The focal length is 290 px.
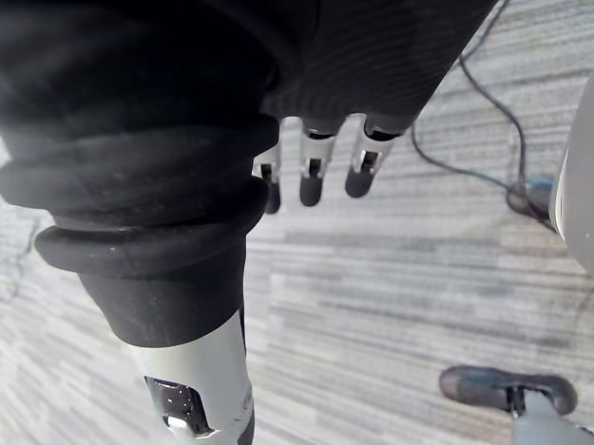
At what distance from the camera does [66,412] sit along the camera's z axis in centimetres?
132.7

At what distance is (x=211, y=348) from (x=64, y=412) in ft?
6.299

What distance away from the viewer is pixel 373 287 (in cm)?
62.8

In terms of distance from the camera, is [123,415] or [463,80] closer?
[463,80]

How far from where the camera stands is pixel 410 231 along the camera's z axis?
1.962 feet

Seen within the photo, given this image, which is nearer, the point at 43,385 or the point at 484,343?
the point at 484,343

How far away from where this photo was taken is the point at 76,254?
0.158 ft

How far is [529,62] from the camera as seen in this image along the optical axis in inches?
20.31

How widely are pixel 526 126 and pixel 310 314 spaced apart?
566mm

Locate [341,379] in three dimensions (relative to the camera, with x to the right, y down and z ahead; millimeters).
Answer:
(103, 360, 649)

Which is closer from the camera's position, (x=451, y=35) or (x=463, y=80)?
(x=451, y=35)

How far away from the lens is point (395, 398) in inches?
23.21

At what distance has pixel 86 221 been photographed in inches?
1.87

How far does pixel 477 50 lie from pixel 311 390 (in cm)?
79.9

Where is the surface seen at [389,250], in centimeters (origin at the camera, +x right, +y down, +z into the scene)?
(19.6, 5.9, 61.6)

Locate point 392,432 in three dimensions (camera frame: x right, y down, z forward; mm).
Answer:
(200, 438, 587)

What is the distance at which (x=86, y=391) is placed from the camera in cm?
123.2

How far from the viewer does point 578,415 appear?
17.59 inches

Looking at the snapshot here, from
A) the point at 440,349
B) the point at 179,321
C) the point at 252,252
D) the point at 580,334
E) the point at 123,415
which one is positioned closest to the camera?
the point at 179,321

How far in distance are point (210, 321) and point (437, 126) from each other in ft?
2.082

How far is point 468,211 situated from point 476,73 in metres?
0.257

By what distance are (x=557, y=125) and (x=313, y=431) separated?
0.795 metres

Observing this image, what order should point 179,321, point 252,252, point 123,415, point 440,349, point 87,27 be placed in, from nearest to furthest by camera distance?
point 87,27
point 179,321
point 440,349
point 252,252
point 123,415
